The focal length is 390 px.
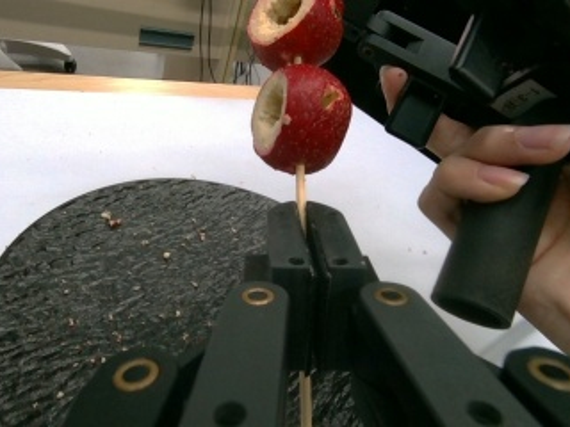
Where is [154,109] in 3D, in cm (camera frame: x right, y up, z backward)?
(-13.8, 11.0, -39.9)

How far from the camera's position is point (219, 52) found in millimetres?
1548

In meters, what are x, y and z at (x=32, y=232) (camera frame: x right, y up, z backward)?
(-0.133, -0.010, -0.195)

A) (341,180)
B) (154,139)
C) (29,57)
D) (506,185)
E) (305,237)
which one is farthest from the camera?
(29,57)

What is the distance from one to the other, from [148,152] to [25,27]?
132.6cm

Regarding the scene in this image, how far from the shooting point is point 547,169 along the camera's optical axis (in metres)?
0.130

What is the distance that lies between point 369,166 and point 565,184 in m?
0.307

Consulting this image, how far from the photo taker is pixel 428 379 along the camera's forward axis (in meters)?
0.053

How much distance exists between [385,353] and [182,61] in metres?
1.667

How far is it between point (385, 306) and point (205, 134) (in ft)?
1.141

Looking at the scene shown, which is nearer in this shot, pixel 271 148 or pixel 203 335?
pixel 271 148

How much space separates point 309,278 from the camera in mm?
79

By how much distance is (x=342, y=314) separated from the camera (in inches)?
3.12

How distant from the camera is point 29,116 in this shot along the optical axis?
31.7 cm

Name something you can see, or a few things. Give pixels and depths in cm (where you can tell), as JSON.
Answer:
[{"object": "plate", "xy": [107, 285], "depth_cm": 19.7}, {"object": "skewer", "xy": [298, 182]}, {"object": "lowest fruit", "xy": [301, 118], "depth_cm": 9.4}]

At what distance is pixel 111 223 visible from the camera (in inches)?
8.92

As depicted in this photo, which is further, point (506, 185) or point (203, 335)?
point (203, 335)

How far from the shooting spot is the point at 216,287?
0.733 ft
